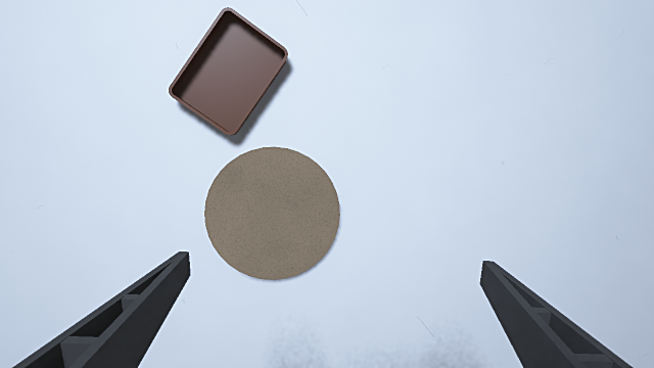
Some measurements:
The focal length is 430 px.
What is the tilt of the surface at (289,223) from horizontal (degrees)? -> around 0 degrees
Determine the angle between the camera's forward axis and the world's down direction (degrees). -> around 9 degrees
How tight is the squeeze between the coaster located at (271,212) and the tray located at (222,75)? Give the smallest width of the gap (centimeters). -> around 1.3 cm
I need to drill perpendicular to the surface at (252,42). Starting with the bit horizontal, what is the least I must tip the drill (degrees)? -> around 90 degrees
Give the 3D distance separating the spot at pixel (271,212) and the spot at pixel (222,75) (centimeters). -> around 9.2 cm
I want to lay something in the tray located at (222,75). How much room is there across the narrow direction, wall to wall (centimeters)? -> around 4.4 cm
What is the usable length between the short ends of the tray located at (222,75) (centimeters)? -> around 6.0 cm
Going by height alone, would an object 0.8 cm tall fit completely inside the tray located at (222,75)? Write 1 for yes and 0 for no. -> 1
